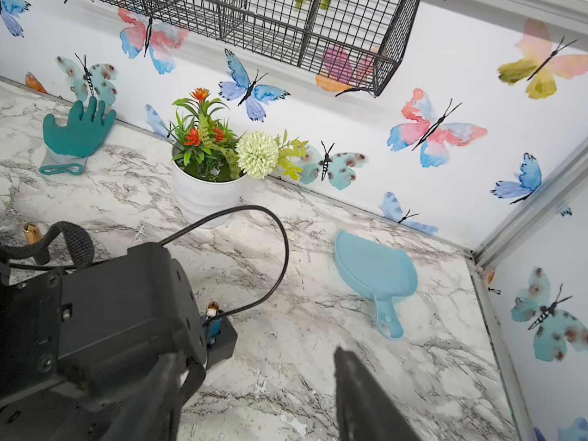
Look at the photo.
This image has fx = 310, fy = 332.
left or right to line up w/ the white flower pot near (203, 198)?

left

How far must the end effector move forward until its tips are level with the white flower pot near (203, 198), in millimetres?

351 mm

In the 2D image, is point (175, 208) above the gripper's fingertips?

yes

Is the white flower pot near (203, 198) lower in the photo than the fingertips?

no

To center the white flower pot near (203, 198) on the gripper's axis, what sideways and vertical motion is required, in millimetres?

left by 73 mm, then down by 124 mm

